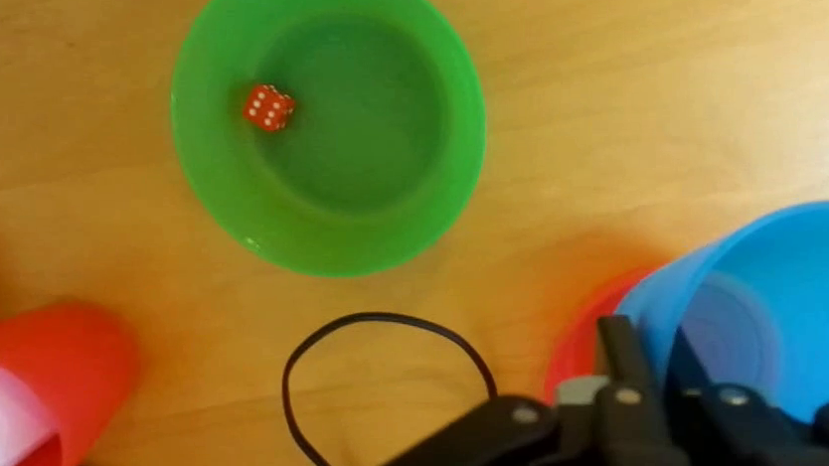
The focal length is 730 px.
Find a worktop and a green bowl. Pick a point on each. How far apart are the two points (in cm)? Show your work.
Worktop: pixel (617, 118), depth ≈ 32.4 cm
Green bowl: pixel (347, 244), depth ≈ 31.6 cm
Gap in the image plane ≈ 13.1 cm
Depth gap = 32.4 - 31.6 = 0.8 cm
Distance = √(gap in the image plane² + depth gap²) = √(13.1² + 0.8²) = 13.1 cm
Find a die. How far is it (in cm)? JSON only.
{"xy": [268, 109], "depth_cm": 30.4}
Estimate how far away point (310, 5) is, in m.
0.296
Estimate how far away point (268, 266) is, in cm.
34.6
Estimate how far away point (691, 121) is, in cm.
32.5
